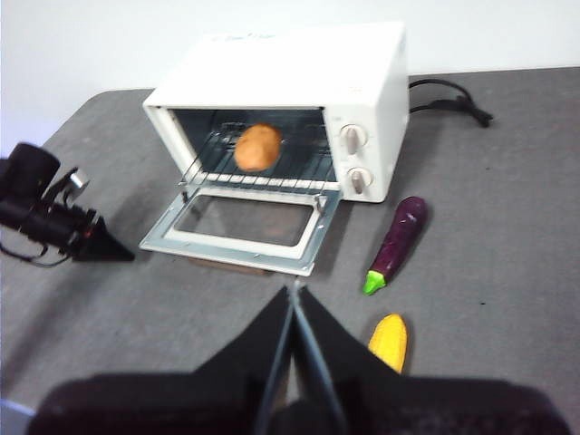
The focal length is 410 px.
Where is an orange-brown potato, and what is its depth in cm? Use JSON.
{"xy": [256, 151], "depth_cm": 61.4}
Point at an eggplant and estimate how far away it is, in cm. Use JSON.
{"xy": [410, 219], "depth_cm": 57.0}
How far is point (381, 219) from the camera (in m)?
0.633
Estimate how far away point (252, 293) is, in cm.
60.0
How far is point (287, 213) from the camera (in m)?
0.689
